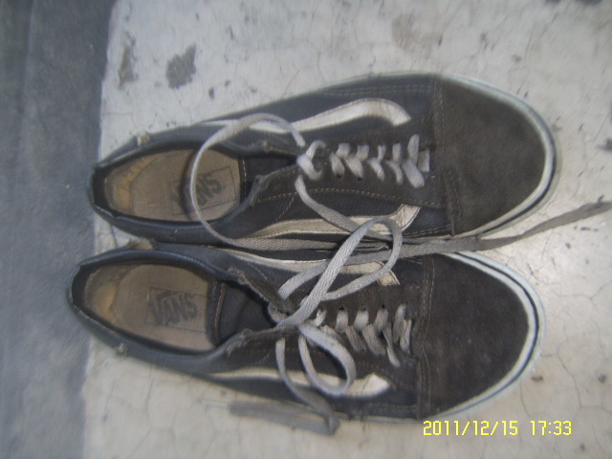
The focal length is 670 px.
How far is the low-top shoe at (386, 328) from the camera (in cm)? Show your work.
Opposite edges: (73, 310), (542, 325)
True size across the line of sight ≈ 28.0 cm
Size in the image = √((542 - 73)² + (325 - 310)²) = 469 px
Depth = focal length × true size / size in the image = 670 × 28.0 / 469 = 40.0 cm
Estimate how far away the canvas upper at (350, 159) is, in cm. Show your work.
Opposite edges: (93, 168), (556, 151)
True size across the line of sight ≈ 27.8 cm
Size in the image = √((556 - 93)² + (168 - 151)²) = 463 px
Depth = focal length × true size / size in the image = 670 × 27.8 / 463 = 40.2 cm
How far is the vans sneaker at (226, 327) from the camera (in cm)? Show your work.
Opposite edges: (69, 303), (543, 318)
True size across the line of sight ≈ 28.3 cm
Size in the image = √((543 - 69)² + (318 - 303)²) = 474 px
Depth = focal length × true size / size in the image = 670 × 28.3 / 474 = 40.0 cm
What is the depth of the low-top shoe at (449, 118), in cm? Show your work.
Opposite edges: (92, 170), (558, 159)
True size across the line of sight ≈ 27.9 cm
Size in the image = √((558 - 92)² + (170 - 159)²) = 466 px
Depth = focal length × true size / size in the image = 670 × 27.9 / 466 = 40.1 cm
